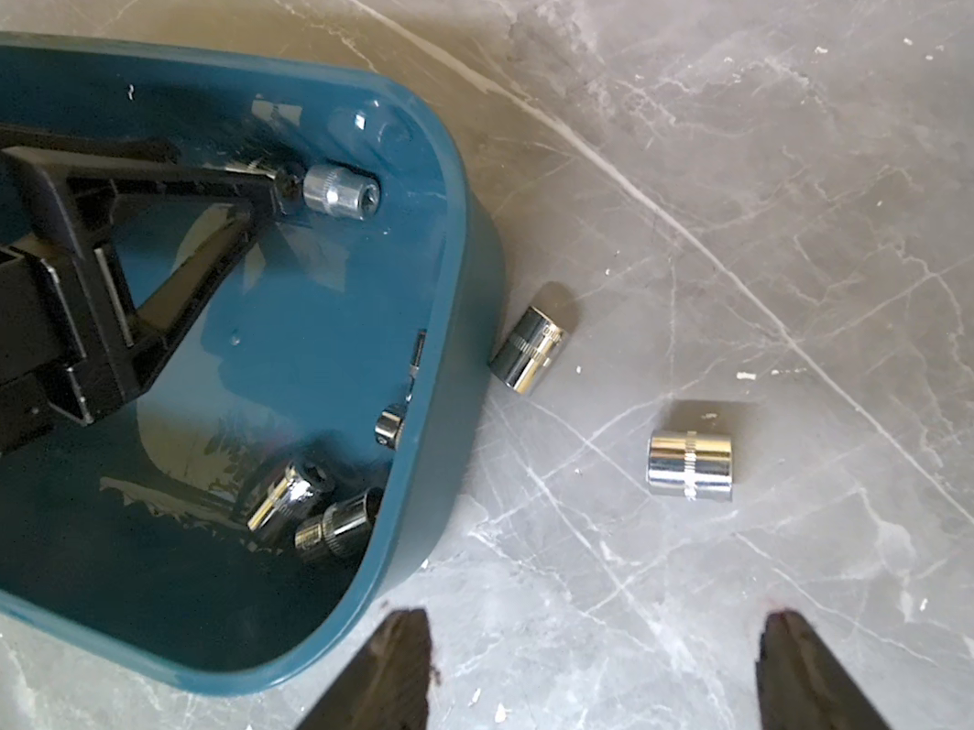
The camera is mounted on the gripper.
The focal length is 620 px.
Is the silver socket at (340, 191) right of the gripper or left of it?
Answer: Left.
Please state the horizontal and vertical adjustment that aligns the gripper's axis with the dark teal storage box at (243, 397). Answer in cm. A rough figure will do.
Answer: Shift 13 cm left and 6 cm down.
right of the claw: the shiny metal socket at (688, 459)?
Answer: Yes
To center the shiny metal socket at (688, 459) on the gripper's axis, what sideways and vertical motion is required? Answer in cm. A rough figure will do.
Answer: Move the gripper 3 cm right and 4 cm down.
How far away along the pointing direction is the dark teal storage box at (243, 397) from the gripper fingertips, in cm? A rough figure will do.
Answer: Approx. 14 cm.
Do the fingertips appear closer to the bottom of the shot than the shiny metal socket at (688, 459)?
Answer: Yes.
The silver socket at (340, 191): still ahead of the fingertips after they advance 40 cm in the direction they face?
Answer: No
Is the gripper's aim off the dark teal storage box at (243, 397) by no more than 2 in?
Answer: No
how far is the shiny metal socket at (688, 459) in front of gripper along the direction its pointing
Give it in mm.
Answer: That'd be 89 mm.
